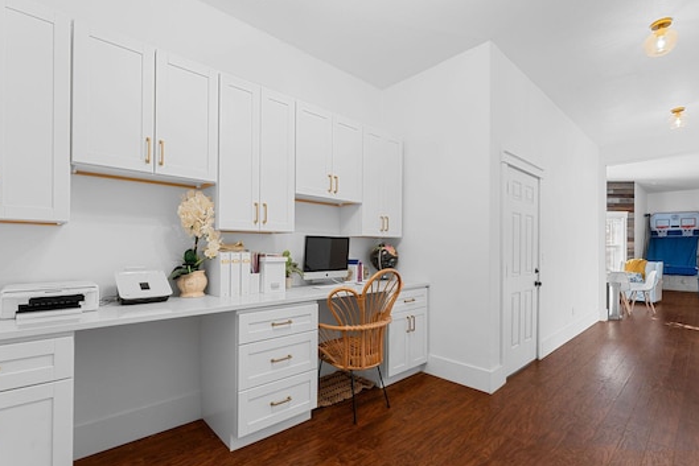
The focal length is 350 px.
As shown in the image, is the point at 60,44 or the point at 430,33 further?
the point at 430,33

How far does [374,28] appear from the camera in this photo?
3.00 m

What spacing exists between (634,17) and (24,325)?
438 cm

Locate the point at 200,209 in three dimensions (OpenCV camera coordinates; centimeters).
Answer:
(-99, -15, 231)

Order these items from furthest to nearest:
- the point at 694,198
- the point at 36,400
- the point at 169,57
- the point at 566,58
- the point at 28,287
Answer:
the point at 694,198
the point at 566,58
the point at 169,57
the point at 28,287
the point at 36,400

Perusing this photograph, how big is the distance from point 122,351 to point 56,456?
770 millimetres

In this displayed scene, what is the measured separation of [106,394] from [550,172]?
4.88 metres

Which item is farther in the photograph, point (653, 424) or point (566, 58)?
point (566, 58)

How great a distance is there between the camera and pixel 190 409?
2.45 meters

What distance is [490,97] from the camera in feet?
10.3

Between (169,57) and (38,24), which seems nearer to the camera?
(38,24)

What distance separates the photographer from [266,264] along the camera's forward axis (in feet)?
8.23

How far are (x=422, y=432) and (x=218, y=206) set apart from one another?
207 centimetres

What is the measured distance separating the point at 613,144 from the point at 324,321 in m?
5.96

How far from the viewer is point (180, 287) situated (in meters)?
2.31

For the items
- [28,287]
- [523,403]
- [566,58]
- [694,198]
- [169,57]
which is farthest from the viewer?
[694,198]

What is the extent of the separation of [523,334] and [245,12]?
390 cm

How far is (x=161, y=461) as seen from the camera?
197 centimetres

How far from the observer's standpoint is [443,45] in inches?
128

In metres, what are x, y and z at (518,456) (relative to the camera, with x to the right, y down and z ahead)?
(1.02, 1.36, 2.10)

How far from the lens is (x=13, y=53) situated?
1675 millimetres

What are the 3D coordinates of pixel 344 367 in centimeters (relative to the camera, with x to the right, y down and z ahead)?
(-4, 97, 248)

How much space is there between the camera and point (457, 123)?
335 cm
